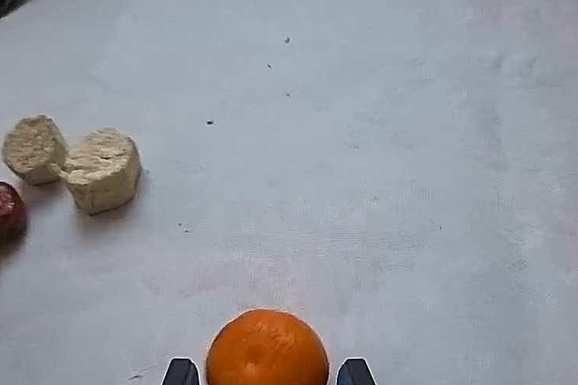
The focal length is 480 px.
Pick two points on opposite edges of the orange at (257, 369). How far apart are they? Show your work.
Actual size ≈ 3.1 cm
Endpoints: (205, 364), (328, 377)
Size in the image = sqrt((328 - 205)^2 + (377 - 364)^2) = 124 px
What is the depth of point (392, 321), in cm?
13.5
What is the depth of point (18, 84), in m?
0.241
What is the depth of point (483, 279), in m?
0.134
